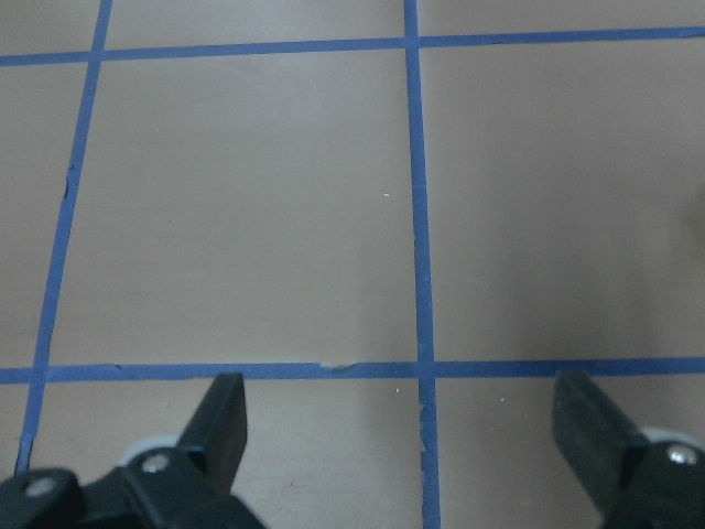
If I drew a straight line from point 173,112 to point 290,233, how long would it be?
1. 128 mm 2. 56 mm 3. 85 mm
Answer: 1
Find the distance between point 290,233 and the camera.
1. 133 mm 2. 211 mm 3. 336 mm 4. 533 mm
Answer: 3
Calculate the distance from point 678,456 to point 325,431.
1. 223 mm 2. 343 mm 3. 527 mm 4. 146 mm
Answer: 1
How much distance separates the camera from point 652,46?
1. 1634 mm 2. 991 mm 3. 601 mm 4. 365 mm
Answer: 4
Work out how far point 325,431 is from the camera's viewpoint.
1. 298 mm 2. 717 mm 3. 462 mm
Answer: 1
